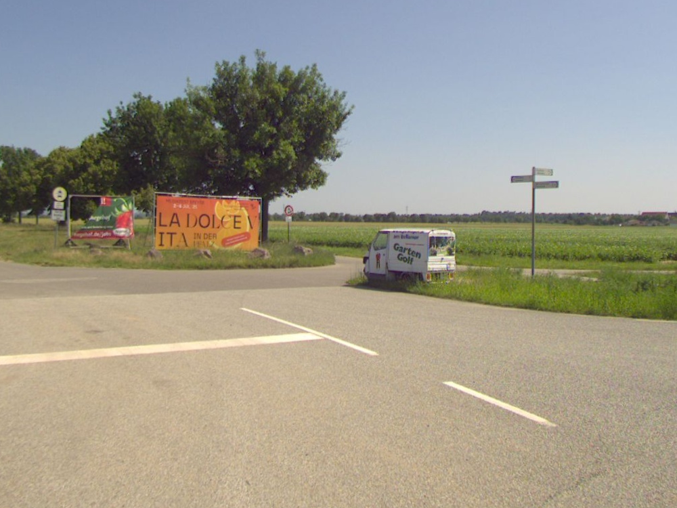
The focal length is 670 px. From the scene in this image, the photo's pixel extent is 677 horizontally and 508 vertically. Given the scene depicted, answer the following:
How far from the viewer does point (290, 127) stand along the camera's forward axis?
37871 millimetres

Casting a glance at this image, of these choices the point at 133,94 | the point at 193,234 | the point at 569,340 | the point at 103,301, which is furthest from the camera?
the point at 133,94

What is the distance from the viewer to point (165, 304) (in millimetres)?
12443

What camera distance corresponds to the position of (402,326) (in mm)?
10331

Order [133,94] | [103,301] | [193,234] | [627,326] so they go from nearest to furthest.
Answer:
[627,326], [103,301], [193,234], [133,94]

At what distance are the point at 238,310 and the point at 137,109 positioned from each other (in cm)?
5110

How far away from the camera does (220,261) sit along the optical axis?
2906 centimetres

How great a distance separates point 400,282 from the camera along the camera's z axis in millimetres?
16881

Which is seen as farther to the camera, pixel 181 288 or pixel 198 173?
pixel 198 173

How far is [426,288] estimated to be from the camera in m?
16.1

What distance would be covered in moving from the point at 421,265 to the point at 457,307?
348 centimetres

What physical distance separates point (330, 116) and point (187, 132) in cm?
805

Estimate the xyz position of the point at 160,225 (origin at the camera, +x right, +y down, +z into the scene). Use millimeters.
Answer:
(-8271, -1287, 30757)

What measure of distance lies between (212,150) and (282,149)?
4.19 metres

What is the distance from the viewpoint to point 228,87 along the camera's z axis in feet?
126

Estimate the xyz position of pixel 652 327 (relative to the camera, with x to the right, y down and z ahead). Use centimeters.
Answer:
(488, 110, 1083)

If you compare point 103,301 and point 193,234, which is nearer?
point 103,301

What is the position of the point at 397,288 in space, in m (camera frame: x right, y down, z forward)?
(1.43, 0.83, 16.91)

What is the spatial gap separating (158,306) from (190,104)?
97.5ft

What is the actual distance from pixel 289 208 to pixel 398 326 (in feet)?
91.8

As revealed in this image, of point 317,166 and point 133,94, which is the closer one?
point 317,166

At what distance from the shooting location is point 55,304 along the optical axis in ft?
40.0

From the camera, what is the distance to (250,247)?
3305 cm
